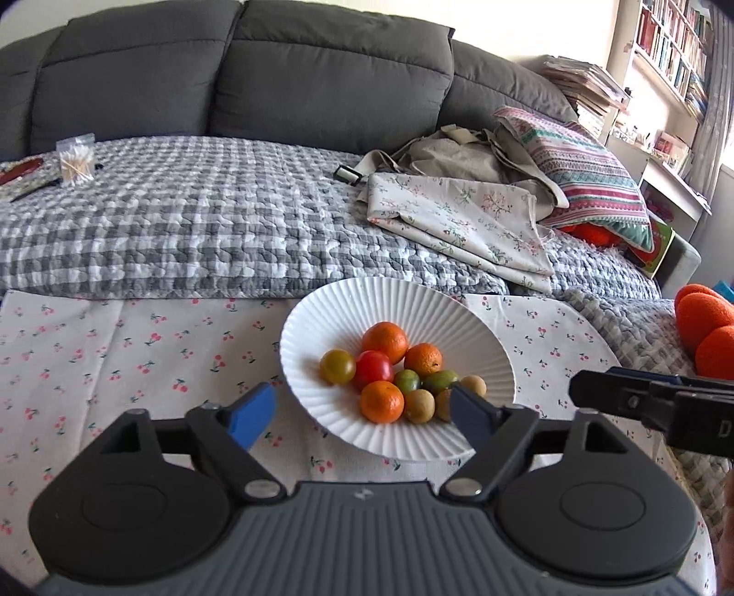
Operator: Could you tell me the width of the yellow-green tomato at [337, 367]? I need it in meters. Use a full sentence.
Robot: The real-world width of the yellow-green tomato at [337, 367] is close to 0.030 meters.
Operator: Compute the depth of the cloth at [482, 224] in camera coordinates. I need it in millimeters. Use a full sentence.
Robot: The estimated depth of the cloth at [482, 224] from the camera is 543 millimeters.
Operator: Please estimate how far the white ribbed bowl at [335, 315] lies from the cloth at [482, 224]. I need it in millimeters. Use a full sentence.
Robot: Going straight from the white ribbed bowl at [335, 315] to the cloth at [482, 224] covers 344 millimeters.
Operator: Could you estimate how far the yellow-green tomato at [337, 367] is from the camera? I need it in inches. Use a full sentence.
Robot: The yellow-green tomato at [337, 367] appears at a camera distance of 10.7 inches.
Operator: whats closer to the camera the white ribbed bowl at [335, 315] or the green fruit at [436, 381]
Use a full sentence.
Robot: Of the white ribbed bowl at [335, 315] and the green fruit at [436, 381], nearest the camera position is the green fruit.
